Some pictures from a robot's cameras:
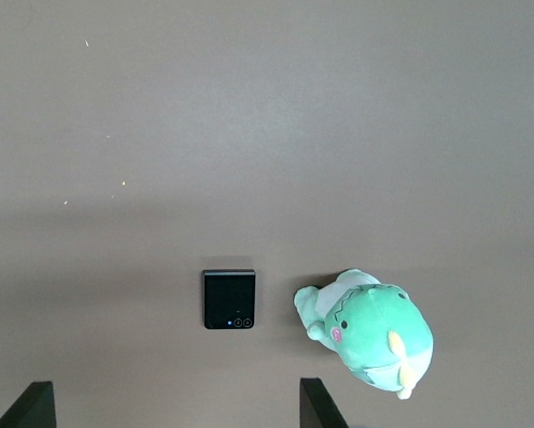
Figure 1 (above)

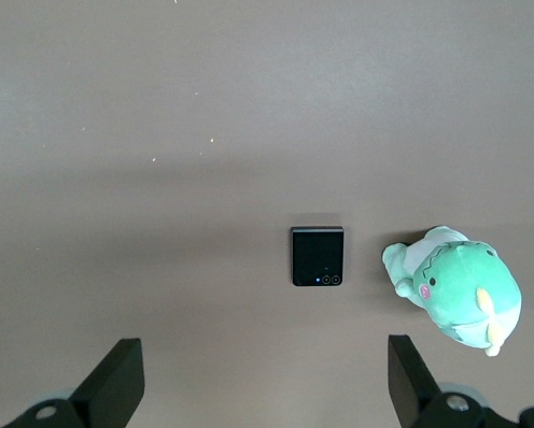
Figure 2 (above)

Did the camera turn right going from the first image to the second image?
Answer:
No.
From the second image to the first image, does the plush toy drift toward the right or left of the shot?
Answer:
Left.
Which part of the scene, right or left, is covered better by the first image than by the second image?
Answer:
Right.
